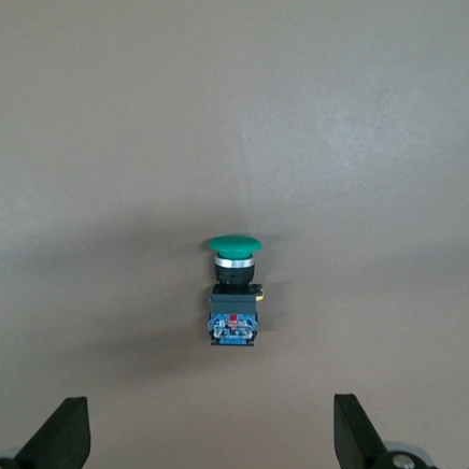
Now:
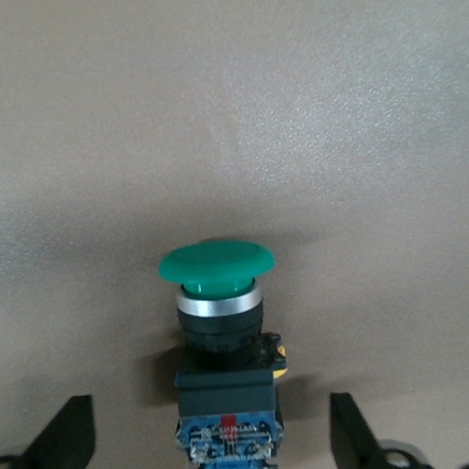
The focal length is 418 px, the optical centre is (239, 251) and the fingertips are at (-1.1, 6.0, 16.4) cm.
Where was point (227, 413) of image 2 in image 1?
[233, 313]
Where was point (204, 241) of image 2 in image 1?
[229, 234]
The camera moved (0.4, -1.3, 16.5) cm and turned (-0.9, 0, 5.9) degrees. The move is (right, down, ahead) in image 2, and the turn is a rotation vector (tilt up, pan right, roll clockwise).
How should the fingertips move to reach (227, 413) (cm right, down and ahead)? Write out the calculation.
Same point in image 1: (233, 313)
Lens distortion: small
With the camera's turn undone = (233, 313) rotated by (0.9, 0, -5.9) degrees = (239, 307)
Disparity in y = 307 - 413 = -106 px
Pixels from centre = 307 - 251 = 56 px
Depth = (focal length × move down - pixels from centre × move ahead) / disparity = (418 × (-1.3) - 56 × 16.5) / (-106) = (-543.4 - 924) / (-106) = -1467.4 / (-106) = 13.8 cm
Right of the camera = (x - centre x) × depth / focal length = (227 - 239) × 13.8 / 418 = -0.4 cm
Down from the camera = (y - centre y) × depth / focal length = (413 - 251) × 13.8 / 418 = 5.3 cm
Offset = (right, down, depth) - fingertips = (-0.4, 5.3, 13.8) - (-1.1, 6.0, 16.4) = (0.7, -0.7, -2.6) cm
If I closed now, would that point be between the fingertips? yes
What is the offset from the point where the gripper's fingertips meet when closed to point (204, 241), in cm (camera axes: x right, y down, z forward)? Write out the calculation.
Same point in image 1: (229, 234)
Lens distortion: small
With the camera's turn undone = (229, 234) rotated by (0.9, 0, -5.9) degrees = (227, 229)
Disparity in x = 227 - 204 = 23 px
Pixels from centre = 227 - 239 = -12 px
Depth = (focal length × move right - pixels from centre × move ahead) / disparity = (418 × 0.4 - (-12) × 16.5) / 23 = (167.2 - (-198)) / 23 = 365.2 / 23 = 15.9 cm
Right of the camera = (x - centre x) × depth / focal length = (204 - 239) × 15.9 / 418 = -1.3 cm
Down from the camera = (y - centre y) × depth / focal length = (241 - 251) × 15.9 / 418 = -0.4 cm
Offset = (right, down, depth) - fingertips = (-1.3, -0.4, 15.9) - (-1.1, 6.0, 16.4) = (-0.2, -6.4, -0.5) cm
If I closed now, would that point be between the fingertips? no
